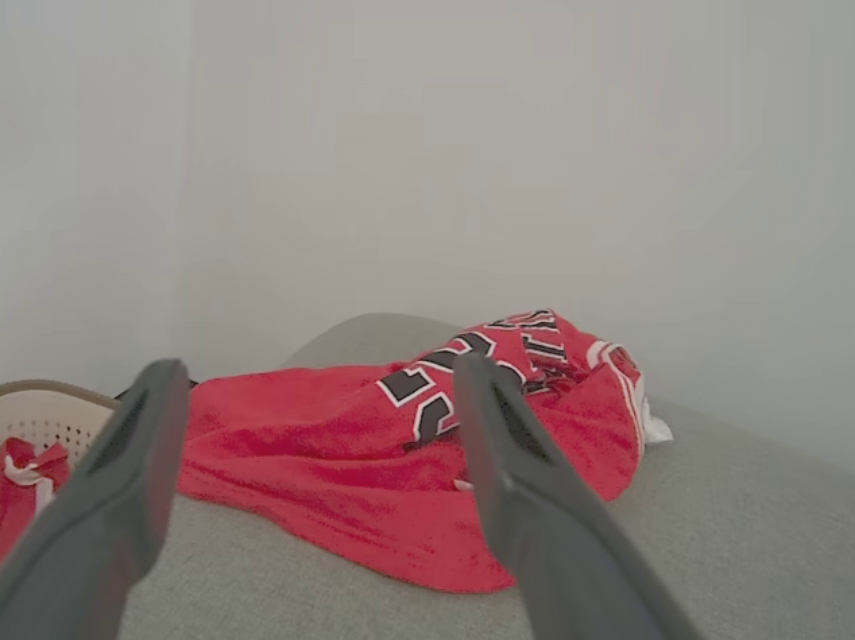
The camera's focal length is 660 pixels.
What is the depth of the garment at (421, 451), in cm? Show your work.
True span ≈ 13.1 cm
Edge pixels: (403, 363), (451, 591)
Apparent span = √((451 - 403)² + (591 - 363)²) = 233 px
Depth = focal length × true span / apparent span = 660 × 13.1 / 233 = 37.1 cm
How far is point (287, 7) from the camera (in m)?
0.76
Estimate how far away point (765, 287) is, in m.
0.64
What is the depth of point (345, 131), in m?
0.78
